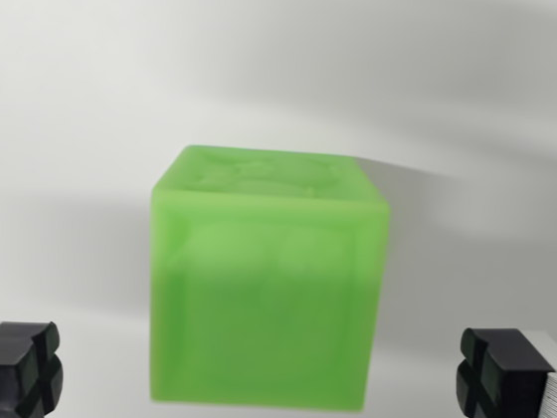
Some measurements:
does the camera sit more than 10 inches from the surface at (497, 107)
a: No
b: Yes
a
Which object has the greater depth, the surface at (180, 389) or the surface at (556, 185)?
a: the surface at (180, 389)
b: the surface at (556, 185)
b
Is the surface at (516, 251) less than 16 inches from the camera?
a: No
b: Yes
b
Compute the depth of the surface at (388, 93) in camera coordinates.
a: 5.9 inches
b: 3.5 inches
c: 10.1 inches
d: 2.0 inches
a
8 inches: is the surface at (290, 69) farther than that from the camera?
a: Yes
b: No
b
